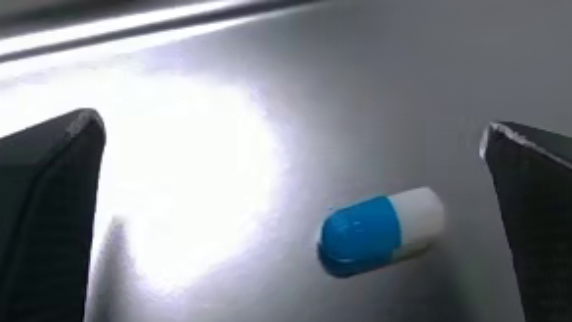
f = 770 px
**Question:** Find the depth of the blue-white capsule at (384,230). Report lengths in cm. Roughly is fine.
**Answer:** ~11 cm.

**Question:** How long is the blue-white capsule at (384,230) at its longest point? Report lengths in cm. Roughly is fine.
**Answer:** ~2 cm.

